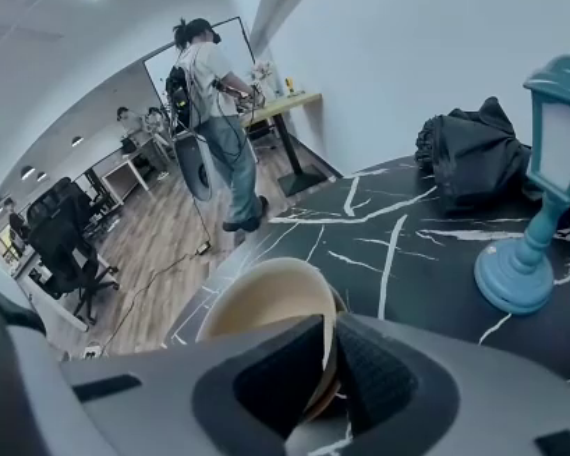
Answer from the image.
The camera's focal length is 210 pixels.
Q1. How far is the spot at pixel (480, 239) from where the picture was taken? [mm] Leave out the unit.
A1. 161

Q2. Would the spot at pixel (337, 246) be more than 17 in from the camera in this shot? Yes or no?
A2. no

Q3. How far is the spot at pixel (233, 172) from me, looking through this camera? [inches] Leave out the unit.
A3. 53.6

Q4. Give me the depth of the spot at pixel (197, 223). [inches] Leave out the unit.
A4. 79.7

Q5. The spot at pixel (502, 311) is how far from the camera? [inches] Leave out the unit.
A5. 4.3

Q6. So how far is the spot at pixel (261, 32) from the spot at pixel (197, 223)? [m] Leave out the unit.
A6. 2.146

